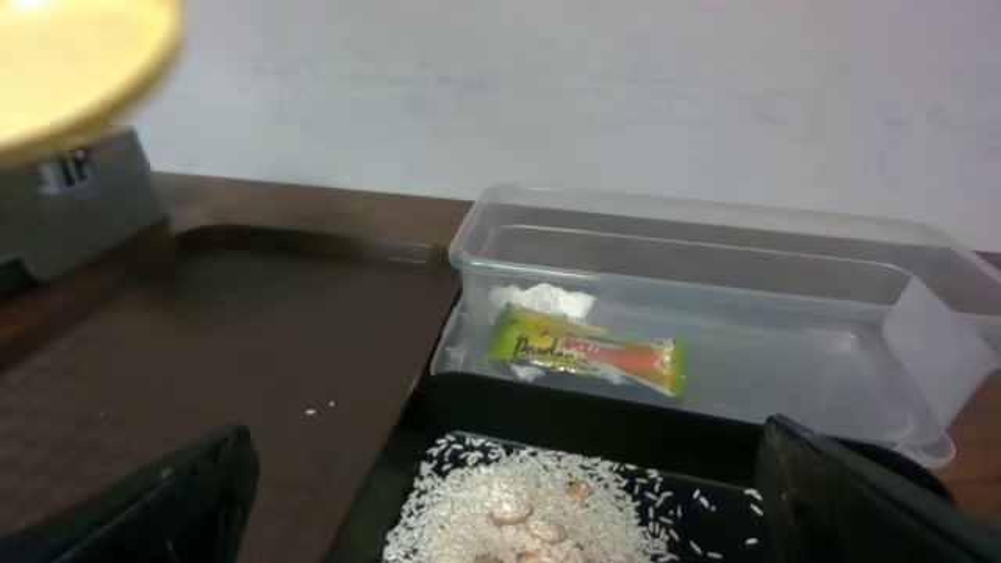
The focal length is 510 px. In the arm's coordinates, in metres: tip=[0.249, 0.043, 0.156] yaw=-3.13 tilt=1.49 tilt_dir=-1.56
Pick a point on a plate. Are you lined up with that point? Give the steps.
Plate: at (72, 63)
Going straight down, the gripper lands: below the picture
Gap right in the picture ≈ -0.268 m
Gap up in the picture ≈ 0.272 m
Picture right, in the arm's axes = (cos(yaw), sin(yaw)) = (cos(-3.13), sin(-3.13)) = (-1.000, -0.012)
Picture up, in the arm's axes = (-sin(yaw), cos(yaw)) = (0.012, -1.000)
Move = gap right * picture right + gap up * picture up = -0.268 * (-1.000, -0.012) + 0.272 * (0.012, -1.000) = (0.271, -0.269) m
Goal = tip + move = (0.249, 0.043) + (0.271, -0.269) = (0.520, -0.226) m
Distance to move = sqrt(0.271^2 + (-0.269)^2) = 0.382 m
Lined up (within 0.02 m)? 0.382 >= 0.02, so no
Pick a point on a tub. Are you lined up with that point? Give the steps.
Tub: at (704, 257)
Going straight down, the gripper lands: below the picture
Gap right in the picture ≈ 0.157 m
Gap up in the picture ≈ 0.283 m
Picture right, in the arm's axes = (cos(yaw), sin(yaw)) = (cos(-3.13), sin(-3.13)) = (-1.000, -0.012)
Picture up, in the arm's axes = (-sin(yaw), cos(yaw)) = (0.012, -1.000)
Move = gap right * picture right + gap up * picture up = 0.157 * (-1.000, -0.012) + 0.283 * (0.012, -1.000) = (-0.154, -0.285) m
Goal = tip + move = (0.249, 0.043) + (-0.154, -0.285) = (0.095, -0.242) m
Distance to move = sqrt((-0.154)^2 + (-0.285)^2) = 0.324 m
Lined up (within 0.02 m)? 0.324 >= 0.02, so no
